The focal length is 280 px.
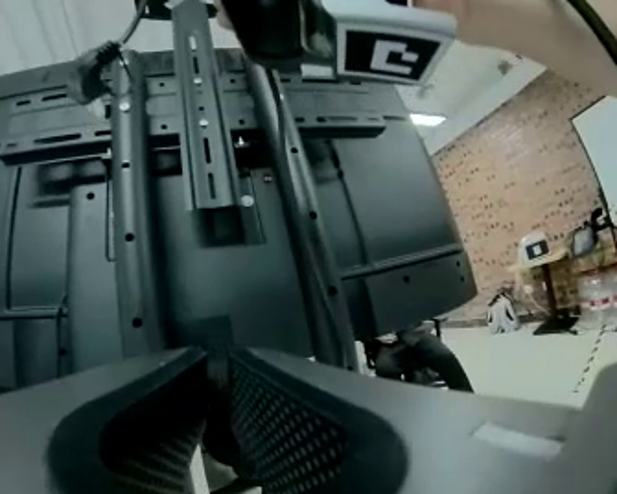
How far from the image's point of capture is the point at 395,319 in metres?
0.47

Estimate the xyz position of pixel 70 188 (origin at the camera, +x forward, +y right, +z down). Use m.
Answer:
(0.319, -0.362, -0.084)

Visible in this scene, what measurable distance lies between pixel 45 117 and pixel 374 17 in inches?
18.47

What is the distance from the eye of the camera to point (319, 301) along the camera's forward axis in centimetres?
32.0

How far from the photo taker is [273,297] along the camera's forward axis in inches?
15.61

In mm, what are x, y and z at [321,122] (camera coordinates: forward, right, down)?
(443, 29, -204)

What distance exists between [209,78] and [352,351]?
446mm

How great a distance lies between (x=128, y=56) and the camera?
29.1cm

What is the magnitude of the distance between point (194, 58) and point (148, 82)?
0.10 m

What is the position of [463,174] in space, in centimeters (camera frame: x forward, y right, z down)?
(369.3, 212.7, -91.3)

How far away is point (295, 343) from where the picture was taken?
1.279 feet

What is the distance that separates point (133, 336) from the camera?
232mm

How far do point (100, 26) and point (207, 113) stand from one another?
5.934 feet

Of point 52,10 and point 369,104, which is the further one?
point 52,10

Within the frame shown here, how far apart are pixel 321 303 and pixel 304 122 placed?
0.935 feet

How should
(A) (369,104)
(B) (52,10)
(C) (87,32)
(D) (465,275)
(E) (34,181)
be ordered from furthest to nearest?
(C) (87,32)
(B) (52,10)
(D) (465,275)
(A) (369,104)
(E) (34,181)

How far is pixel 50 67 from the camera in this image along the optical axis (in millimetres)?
365

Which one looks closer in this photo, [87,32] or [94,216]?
[94,216]

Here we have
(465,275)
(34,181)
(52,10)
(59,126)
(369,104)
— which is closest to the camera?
(59,126)

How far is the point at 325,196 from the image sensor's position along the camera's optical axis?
20.16 inches

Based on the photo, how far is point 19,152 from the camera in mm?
243

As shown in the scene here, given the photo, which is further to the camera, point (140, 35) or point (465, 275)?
point (140, 35)

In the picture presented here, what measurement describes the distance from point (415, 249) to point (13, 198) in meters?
0.74
